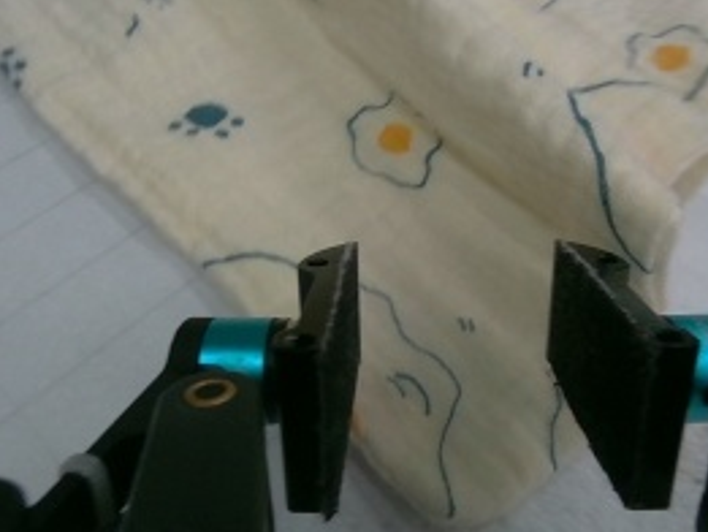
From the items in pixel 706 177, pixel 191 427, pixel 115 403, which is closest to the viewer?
pixel 191 427

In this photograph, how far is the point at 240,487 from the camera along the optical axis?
0.053 metres

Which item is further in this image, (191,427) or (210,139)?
(210,139)

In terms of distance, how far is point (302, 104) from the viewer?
15.9cm

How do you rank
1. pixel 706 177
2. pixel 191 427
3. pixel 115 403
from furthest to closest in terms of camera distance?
pixel 706 177 → pixel 115 403 → pixel 191 427

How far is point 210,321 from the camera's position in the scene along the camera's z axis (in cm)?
8.4

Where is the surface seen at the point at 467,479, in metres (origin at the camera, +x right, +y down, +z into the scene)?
(0.022, 0.041, 0.111)

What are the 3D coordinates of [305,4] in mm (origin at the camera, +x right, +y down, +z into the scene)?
(-14, -76, 173)

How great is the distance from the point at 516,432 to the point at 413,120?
0.081 metres

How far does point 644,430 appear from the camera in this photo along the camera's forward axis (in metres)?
0.067

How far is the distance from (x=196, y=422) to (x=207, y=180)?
95mm

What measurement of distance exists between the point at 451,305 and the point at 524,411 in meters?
0.026

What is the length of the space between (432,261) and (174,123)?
0.081m

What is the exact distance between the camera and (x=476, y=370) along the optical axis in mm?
122

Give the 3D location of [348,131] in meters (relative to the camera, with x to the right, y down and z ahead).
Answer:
(-0.001, -0.034, 0.150)

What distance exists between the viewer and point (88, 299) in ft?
0.429

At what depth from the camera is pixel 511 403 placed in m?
0.119

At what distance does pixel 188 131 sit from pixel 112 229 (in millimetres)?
33

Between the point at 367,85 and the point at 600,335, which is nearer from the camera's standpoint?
the point at 600,335

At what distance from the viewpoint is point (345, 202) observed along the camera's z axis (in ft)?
0.441

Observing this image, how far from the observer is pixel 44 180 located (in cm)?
14.8
